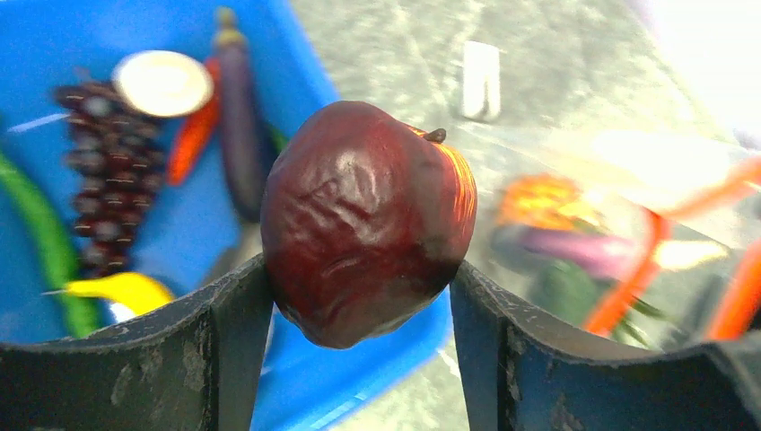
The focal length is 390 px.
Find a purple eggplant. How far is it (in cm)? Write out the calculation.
Location: (247, 162)
Endpoints: (221, 117), (258, 112)
Size in the image = sqrt((258 - 221)^2 + (117 - 112)^2) = 37 px
Actual size ≈ 3.6 cm
Distance = focal length * actual size / size in the image = 390 * 3.6 / 37 = 37.9 cm
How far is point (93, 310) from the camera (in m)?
0.336
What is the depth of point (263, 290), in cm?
12.5
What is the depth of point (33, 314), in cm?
30.6
